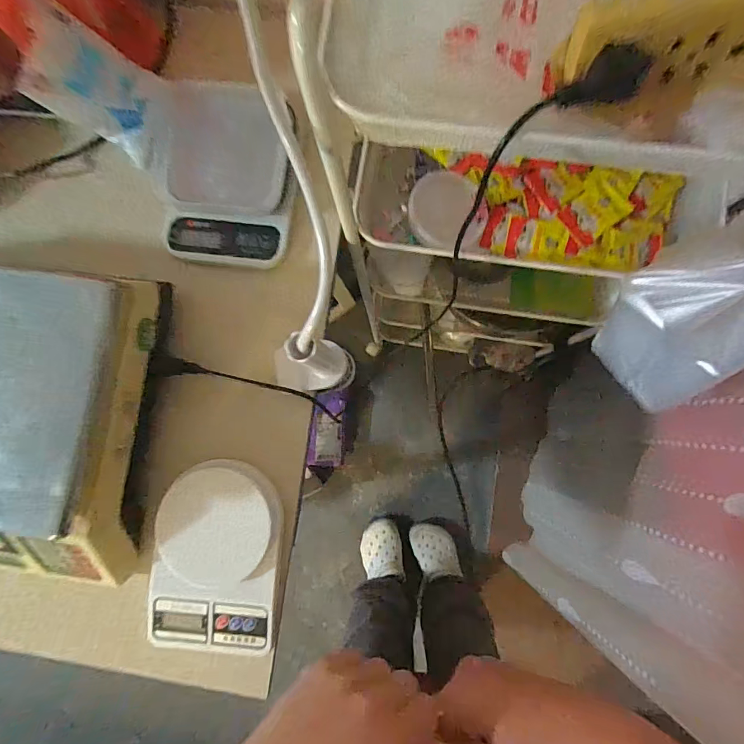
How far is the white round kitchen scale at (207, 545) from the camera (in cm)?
43.6
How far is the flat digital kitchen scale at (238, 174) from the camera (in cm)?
47.2
